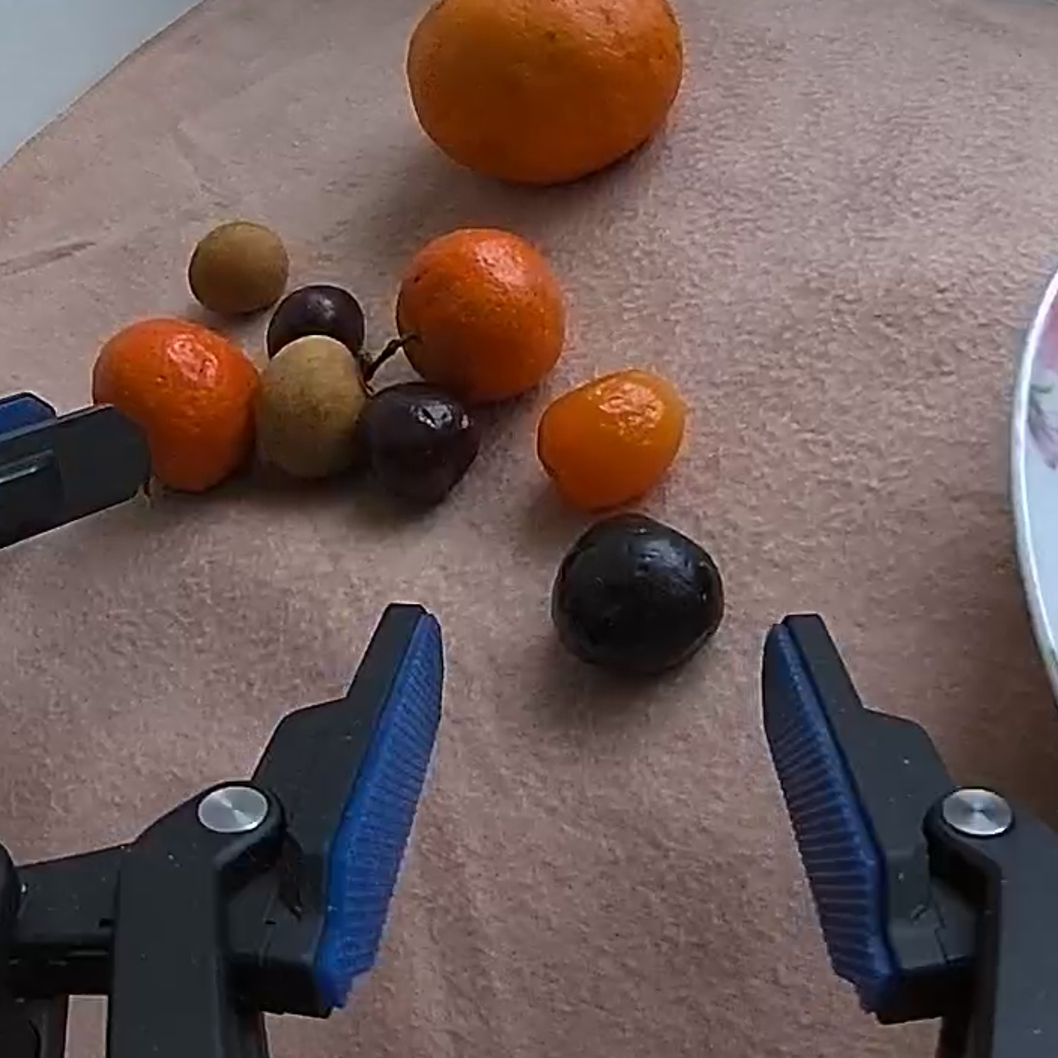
Which word should not go in the gap of 'in real life, the dark round fruit at (640, 601) is ___ than the orange at (549, 57)', smaller or bigger? bigger
If a list named the tiny mandarin at (606, 438) as the bulky one and the orange at (549, 57) as the compact one, would the list contain an error? yes
Flicking between left and right images of a stereo camera here, which would appear to jump more: the orange at (549, 57) or the dark round fruit at (640, 601)? the dark round fruit
